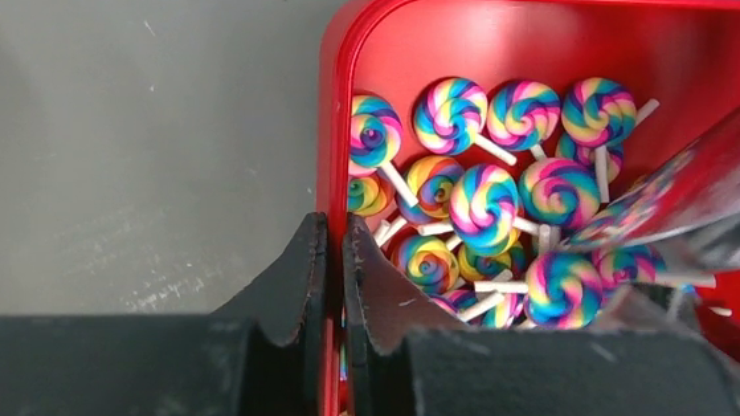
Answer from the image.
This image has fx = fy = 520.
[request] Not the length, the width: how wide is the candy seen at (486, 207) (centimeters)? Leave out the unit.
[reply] 2.6
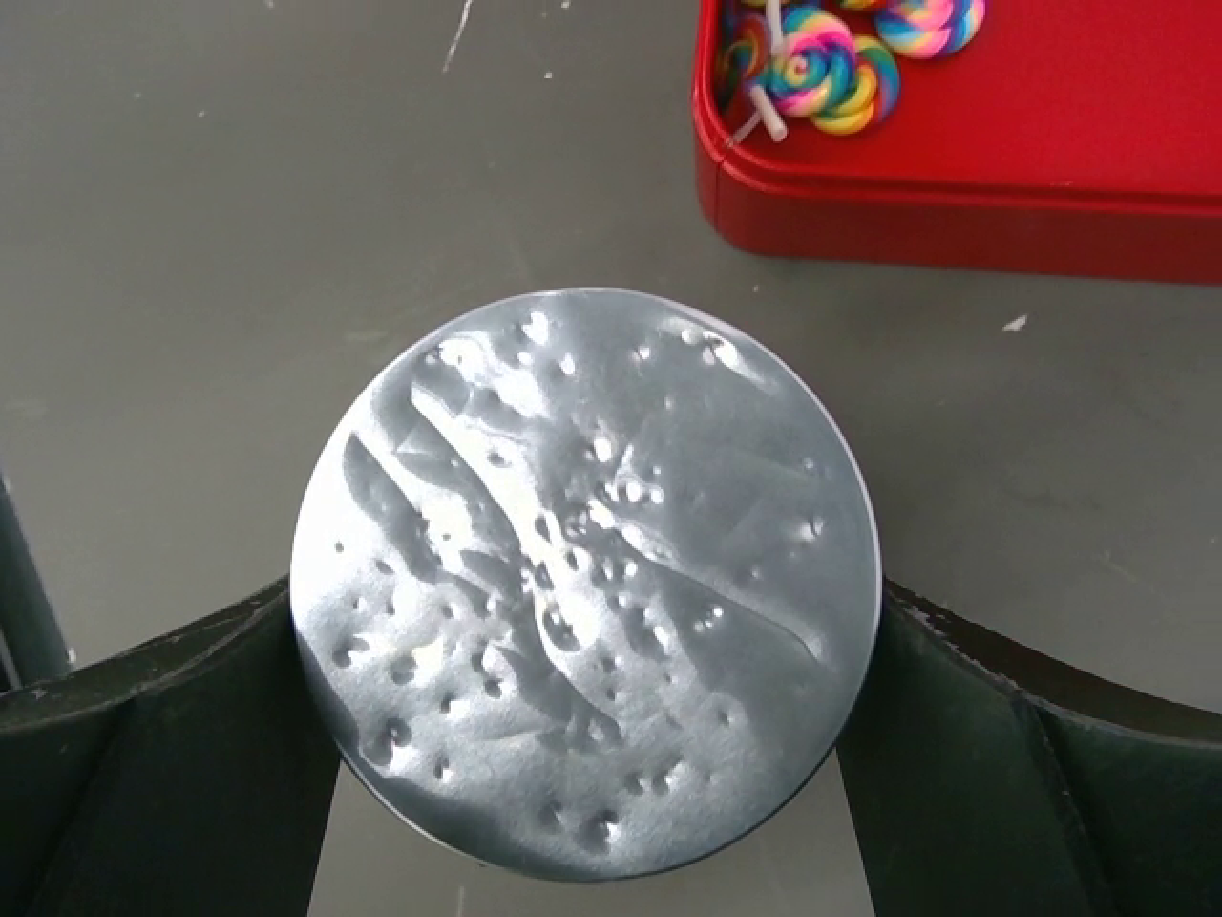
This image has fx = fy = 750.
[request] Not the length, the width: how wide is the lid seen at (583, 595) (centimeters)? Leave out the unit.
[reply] 8.1
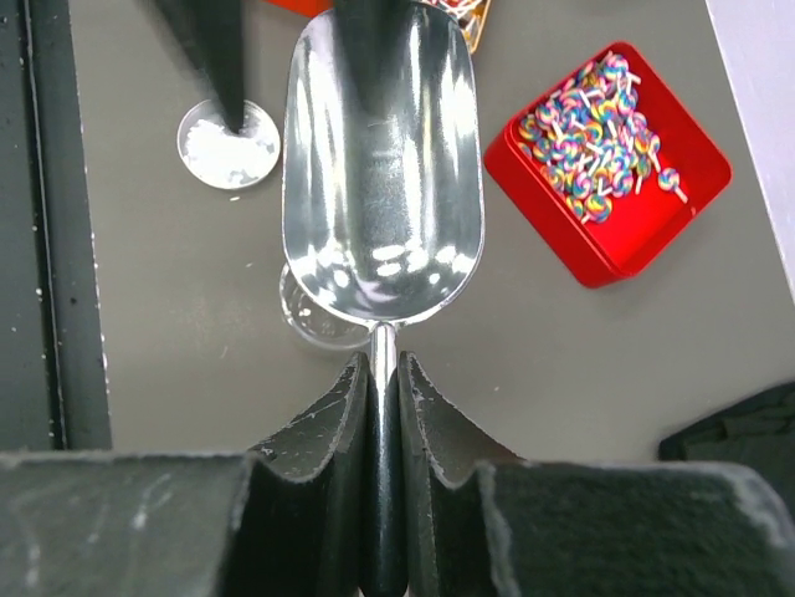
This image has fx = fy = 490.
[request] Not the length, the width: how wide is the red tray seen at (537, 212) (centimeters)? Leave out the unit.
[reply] 19.7
